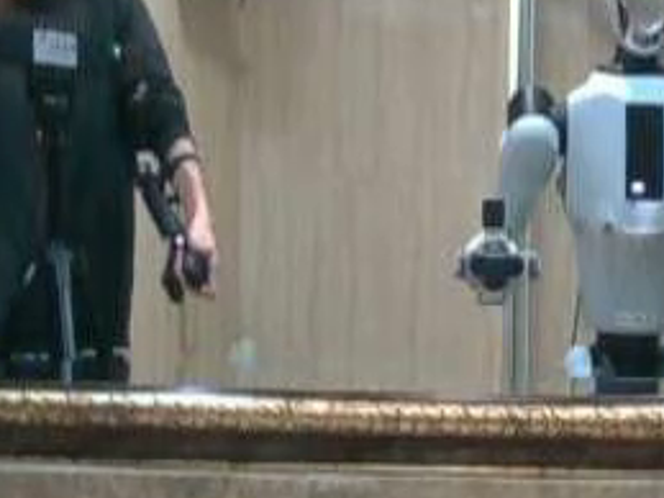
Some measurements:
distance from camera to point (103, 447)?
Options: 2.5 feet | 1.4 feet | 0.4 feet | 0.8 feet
2.5 feet
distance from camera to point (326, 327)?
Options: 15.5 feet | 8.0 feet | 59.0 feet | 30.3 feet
8.0 feet
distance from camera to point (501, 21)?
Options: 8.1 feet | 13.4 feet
8.1 feet
